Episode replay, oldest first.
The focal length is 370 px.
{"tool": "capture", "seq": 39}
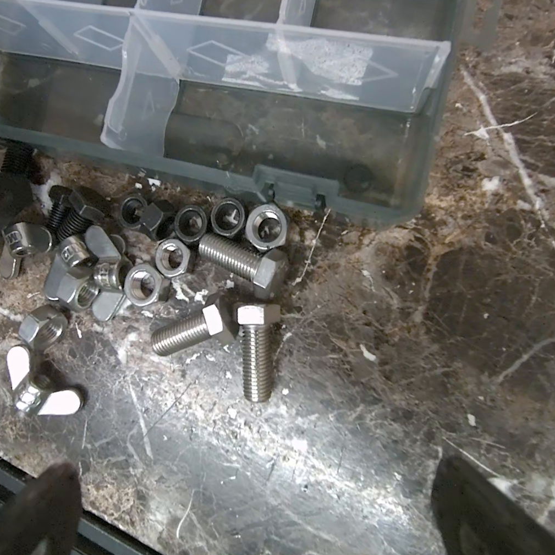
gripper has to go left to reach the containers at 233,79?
yes
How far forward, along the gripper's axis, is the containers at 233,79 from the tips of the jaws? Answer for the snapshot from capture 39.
roughly 178mm
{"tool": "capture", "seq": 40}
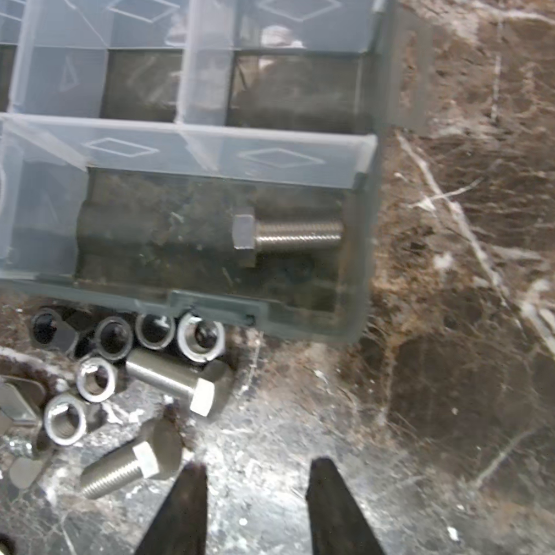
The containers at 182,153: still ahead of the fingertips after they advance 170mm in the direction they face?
no
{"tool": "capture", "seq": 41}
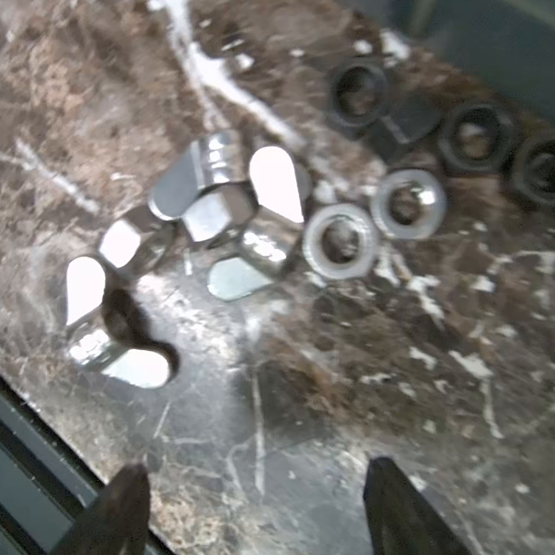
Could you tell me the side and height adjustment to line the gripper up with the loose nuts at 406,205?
52mm right, 48mm up
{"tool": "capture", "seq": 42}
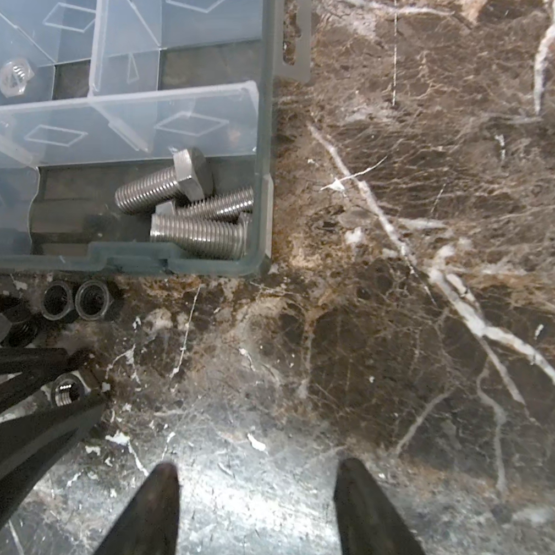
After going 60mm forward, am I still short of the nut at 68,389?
yes
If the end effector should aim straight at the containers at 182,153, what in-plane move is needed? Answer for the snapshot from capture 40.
31mm left, 56mm up
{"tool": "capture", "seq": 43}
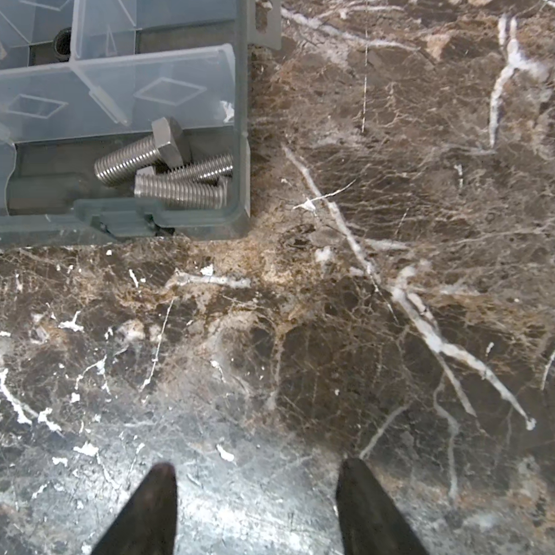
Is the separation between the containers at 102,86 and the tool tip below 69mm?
no
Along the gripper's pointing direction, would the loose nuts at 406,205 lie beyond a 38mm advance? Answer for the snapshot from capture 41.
yes
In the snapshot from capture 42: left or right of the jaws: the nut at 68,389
left
